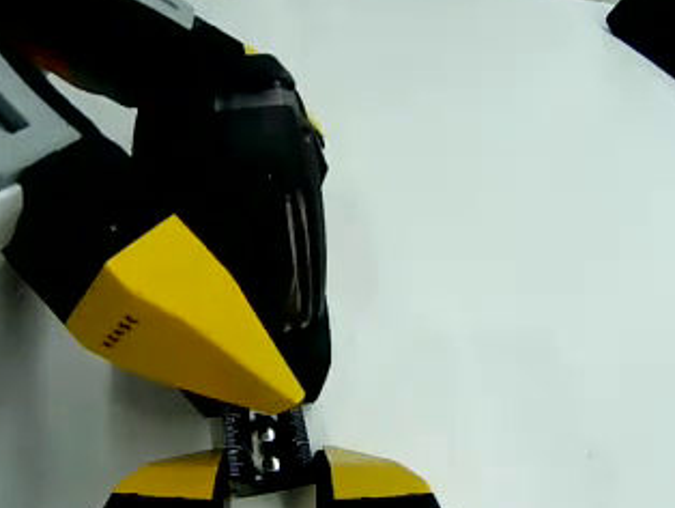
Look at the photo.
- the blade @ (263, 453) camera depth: 114 mm
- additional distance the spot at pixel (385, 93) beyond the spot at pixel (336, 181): 55 mm
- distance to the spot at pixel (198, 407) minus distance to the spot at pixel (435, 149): -97 mm
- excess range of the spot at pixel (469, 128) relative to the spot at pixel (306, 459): 126 mm
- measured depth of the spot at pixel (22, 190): 67 mm
